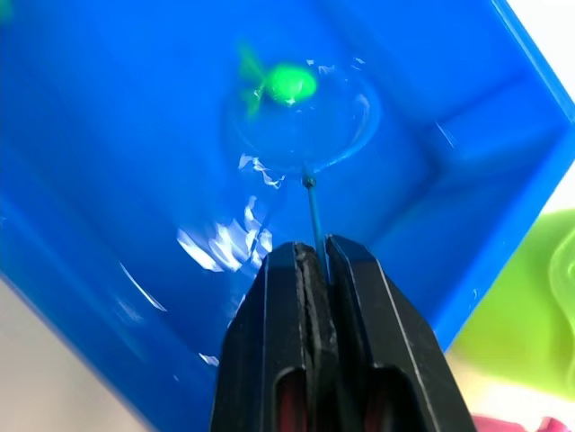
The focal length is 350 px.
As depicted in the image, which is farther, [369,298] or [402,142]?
[402,142]

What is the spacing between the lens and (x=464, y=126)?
18.0cm

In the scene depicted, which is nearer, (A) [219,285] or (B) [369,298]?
(B) [369,298]

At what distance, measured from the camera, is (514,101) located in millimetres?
159

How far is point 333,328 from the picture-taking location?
6.4cm

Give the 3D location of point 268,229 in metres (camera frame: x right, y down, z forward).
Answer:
(-0.009, 0.007, 0.161)

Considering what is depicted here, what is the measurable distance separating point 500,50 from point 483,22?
14 mm

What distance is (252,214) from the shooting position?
0.525ft

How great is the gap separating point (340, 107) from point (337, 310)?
0.430 ft

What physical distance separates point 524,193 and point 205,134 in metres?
0.135

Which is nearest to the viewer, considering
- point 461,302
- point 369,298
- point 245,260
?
point 369,298

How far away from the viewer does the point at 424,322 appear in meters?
0.064

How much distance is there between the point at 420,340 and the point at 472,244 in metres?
0.084

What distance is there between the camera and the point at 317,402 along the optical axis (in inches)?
2.37

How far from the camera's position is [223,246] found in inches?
6.12

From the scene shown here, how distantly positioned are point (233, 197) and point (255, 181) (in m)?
0.013

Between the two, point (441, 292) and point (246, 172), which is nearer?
point (441, 292)

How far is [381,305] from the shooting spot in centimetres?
6.4

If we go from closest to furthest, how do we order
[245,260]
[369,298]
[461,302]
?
[369,298] → [461,302] → [245,260]

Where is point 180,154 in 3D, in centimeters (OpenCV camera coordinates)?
(-4.7, -2.6, 15.4)

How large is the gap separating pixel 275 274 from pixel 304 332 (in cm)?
1.5

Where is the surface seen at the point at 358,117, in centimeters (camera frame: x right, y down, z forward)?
(3.7, -5.0, 18.1)

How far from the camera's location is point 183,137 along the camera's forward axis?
155 mm
